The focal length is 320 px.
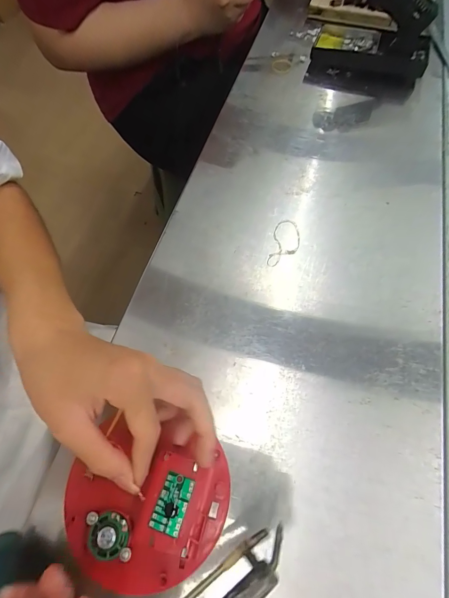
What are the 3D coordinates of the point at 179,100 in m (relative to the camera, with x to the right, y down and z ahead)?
(-0.091, -0.396, 0.635)

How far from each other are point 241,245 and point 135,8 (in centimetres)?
48.1

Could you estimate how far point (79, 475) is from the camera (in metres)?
0.25

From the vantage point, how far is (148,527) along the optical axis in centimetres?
22.1

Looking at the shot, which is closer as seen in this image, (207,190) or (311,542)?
(311,542)

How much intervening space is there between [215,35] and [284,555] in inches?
28.37

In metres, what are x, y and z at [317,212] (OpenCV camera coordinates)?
(0.107, -0.100, 0.367)

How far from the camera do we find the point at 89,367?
209mm

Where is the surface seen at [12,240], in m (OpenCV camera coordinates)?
(-0.191, -0.053, 0.286)

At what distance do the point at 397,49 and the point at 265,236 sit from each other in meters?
0.36

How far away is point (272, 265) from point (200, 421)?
0.18 metres

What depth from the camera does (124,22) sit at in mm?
541

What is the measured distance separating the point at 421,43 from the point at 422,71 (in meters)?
0.05

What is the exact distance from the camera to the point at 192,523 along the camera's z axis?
22.1cm

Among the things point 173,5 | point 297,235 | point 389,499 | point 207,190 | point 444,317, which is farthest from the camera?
point 173,5

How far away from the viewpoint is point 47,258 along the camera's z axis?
29.4cm

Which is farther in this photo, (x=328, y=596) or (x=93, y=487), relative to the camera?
(x=93, y=487)

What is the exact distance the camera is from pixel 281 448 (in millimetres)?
261

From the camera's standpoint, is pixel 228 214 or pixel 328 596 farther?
pixel 228 214

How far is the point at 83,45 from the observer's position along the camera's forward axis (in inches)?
22.01

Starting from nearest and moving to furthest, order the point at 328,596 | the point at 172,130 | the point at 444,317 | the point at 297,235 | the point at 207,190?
1. the point at 328,596
2. the point at 444,317
3. the point at 297,235
4. the point at 207,190
5. the point at 172,130

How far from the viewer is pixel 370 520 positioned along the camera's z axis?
23.5 cm

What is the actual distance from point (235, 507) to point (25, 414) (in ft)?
0.75
